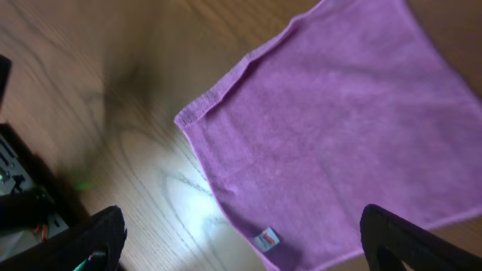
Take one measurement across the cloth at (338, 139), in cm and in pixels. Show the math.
Real size ≈ 30.7 cm
Opposite edges: (219, 203), (459, 76)
Apparent size = √((459 - 219)² + (203 - 76)²) = 272 px
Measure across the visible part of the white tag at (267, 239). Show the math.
Real size ≈ 2.7 cm
Opposite edges: (257, 247), (274, 234)
Apparent size = √((274 - 257)² + (247 - 234)²) = 21 px
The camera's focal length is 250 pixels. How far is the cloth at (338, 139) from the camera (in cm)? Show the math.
Depth = focal length × real size / apparent size = 250 × 30.7 / 272 = 28.2 cm
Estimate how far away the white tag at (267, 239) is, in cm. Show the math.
Depth = focal length × real size / apparent size = 250 × 2.7 / 21 = 32.1 cm
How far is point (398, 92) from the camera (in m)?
0.27
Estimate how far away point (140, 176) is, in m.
0.38
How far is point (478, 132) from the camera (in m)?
0.25
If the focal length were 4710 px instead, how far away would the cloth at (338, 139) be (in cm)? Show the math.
Depth = focal length × real size / apparent size = 4710 × 30.7 / 272 = 531.6 cm
